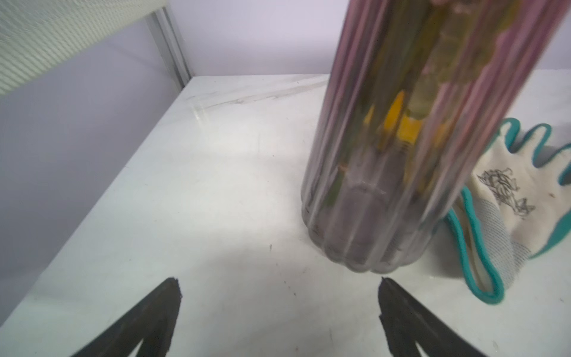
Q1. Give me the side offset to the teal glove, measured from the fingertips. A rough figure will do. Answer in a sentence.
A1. The left-right offset of the teal glove with respect to the end effector is 19 cm right.

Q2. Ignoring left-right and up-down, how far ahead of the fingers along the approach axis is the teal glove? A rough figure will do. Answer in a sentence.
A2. Along the gripper's pointing direction, the teal glove lies ahead of the fingertips by 7 cm.

